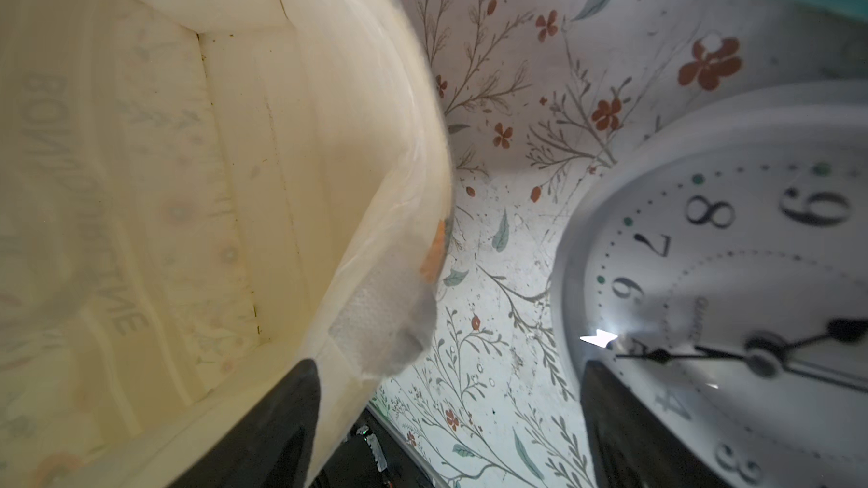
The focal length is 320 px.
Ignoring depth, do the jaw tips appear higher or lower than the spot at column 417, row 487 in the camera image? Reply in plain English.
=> The jaw tips are higher in the camera image.
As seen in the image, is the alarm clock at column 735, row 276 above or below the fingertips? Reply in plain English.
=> In the image, the alarm clock at column 735, row 276 is above the fingertips.
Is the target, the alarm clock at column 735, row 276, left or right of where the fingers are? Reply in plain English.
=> With the gripper as reference, the alarm clock at column 735, row 276 sits to the right.
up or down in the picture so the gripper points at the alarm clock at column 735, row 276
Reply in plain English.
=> To line up on the alarm clock at column 735, row 276, the camera view shows the gripper should go up.
